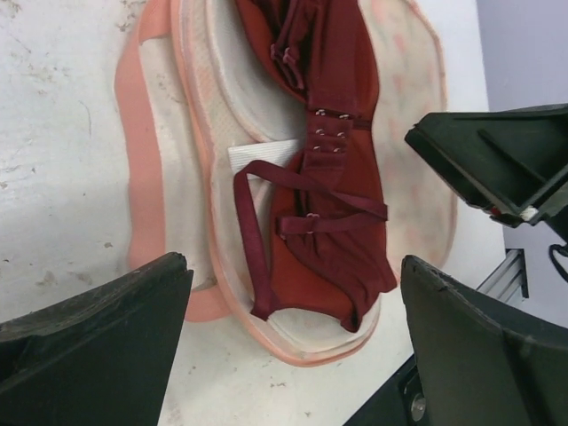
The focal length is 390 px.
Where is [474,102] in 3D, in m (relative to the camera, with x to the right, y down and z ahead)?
(0.272, -0.158, 0.532)

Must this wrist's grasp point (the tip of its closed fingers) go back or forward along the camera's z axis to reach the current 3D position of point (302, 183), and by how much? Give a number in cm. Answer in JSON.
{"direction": "forward", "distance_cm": 11.0}

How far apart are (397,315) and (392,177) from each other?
14.7cm

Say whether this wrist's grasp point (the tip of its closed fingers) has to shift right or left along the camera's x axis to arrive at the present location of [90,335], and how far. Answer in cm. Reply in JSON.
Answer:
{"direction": "left", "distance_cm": 4.5}

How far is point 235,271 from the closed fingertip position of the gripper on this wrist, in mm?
88

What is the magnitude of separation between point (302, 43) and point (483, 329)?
242 millimetres

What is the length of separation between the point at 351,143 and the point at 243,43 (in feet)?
0.341

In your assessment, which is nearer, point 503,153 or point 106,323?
point 106,323

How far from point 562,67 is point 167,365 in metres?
0.649

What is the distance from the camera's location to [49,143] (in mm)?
199

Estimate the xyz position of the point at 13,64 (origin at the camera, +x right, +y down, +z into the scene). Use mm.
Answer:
(-129, -71, 190)

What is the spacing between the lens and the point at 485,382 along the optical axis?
0.074m

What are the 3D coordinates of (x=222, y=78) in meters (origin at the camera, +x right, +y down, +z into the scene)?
(-0.037, -0.080, 0.233)

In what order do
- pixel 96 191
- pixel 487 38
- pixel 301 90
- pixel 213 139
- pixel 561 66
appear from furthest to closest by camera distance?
pixel 487 38
pixel 561 66
pixel 301 90
pixel 213 139
pixel 96 191

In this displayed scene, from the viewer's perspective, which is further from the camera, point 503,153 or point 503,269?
point 503,269

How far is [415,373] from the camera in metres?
0.413

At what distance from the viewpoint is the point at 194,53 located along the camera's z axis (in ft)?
0.732

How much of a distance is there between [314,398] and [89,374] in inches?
10.79

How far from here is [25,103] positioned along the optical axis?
19.3 cm

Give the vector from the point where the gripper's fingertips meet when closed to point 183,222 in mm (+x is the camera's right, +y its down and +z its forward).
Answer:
(-66, -13, 96)

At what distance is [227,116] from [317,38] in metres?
0.087

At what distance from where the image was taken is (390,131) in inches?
15.50

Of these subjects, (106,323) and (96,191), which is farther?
(96,191)

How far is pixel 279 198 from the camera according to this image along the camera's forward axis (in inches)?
10.00

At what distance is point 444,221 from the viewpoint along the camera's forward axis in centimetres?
46.9

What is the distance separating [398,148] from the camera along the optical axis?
40.3cm

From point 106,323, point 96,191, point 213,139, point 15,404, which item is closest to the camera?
point 15,404
